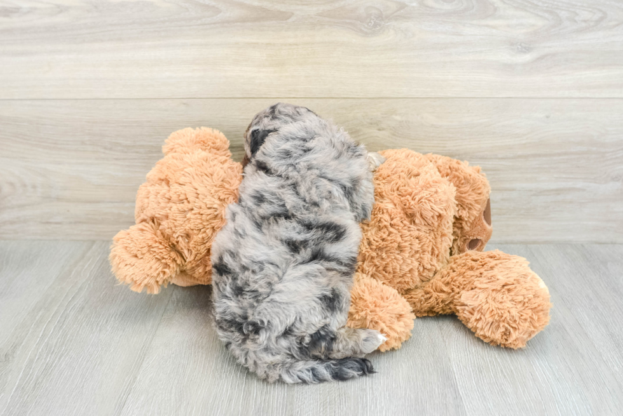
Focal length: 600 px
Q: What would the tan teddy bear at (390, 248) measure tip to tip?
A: ~39.4 centimeters
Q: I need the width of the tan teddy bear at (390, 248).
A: ~16.6 centimeters
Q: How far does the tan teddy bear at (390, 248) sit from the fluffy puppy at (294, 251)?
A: ~10.1 centimeters
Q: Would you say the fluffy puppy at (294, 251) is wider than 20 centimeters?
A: no
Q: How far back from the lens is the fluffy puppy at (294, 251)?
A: ~52.6 centimeters
